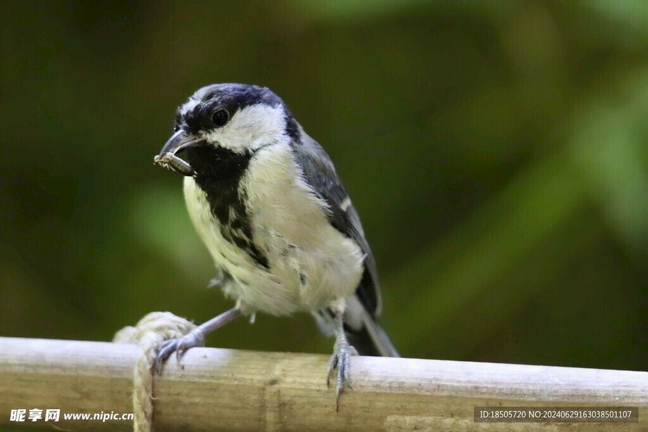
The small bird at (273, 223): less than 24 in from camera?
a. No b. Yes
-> b
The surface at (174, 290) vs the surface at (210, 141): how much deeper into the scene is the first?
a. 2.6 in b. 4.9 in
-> b
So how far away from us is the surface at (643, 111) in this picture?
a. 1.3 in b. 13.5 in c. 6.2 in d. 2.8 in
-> b
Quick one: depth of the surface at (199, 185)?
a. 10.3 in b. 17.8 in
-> a
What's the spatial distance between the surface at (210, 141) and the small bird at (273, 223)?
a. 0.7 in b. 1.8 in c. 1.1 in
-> c
